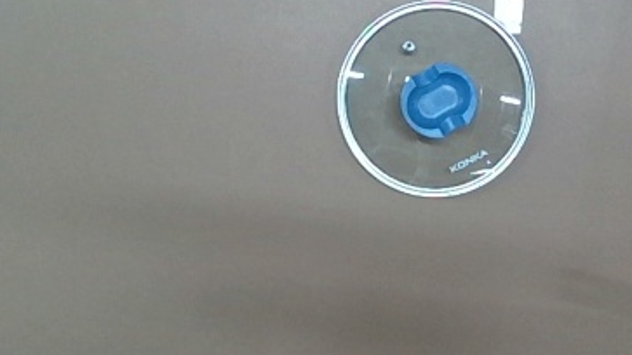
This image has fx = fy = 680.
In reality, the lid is 170 mm wide.
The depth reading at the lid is 540 mm.
